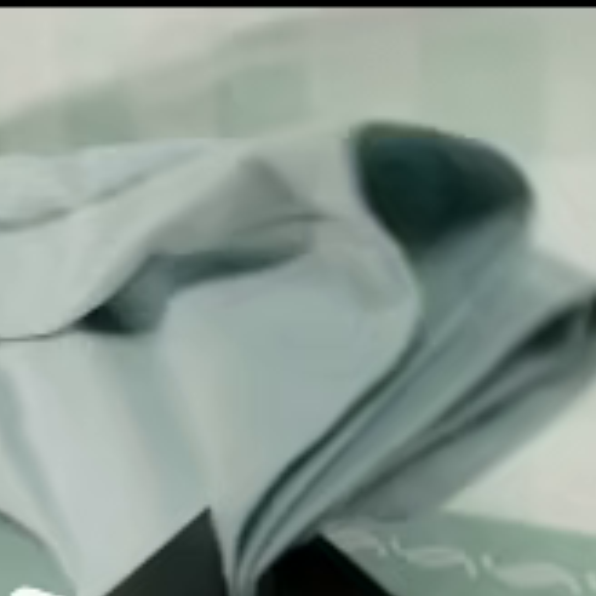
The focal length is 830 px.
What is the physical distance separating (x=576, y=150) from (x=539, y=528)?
4.87 inches

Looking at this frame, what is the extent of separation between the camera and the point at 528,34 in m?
0.251

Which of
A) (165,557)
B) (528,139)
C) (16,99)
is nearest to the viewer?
(165,557)

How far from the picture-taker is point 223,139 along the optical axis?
0.312 metres

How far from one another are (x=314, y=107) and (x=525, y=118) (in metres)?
0.072

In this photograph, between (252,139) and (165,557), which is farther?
(252,139)

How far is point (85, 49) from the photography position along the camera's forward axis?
339mm

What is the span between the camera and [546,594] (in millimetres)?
284

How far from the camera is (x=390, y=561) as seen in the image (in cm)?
31.0

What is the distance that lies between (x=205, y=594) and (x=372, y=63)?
0.193 meters

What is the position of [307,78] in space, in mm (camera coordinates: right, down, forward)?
(3, -75, 291)

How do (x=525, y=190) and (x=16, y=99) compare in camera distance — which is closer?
(x=525, y=190)

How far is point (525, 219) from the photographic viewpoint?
0.871 feet

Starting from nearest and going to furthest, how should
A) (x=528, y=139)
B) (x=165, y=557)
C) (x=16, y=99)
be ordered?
(x=165, y=557) < (x=528, y=139) < (x=16, y=99)

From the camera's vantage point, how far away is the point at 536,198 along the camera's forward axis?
0.262 m

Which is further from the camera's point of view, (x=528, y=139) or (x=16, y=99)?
(x=16, y=99)

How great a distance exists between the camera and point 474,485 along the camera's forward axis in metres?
0.289

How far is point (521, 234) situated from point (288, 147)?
8.7 cm

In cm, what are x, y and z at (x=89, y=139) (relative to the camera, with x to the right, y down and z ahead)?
(-8.6, -6.5, 34.5)

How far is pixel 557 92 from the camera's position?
25.0 centimetres

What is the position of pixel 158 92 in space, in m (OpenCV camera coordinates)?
(-0.054, -0.079, 0.323)
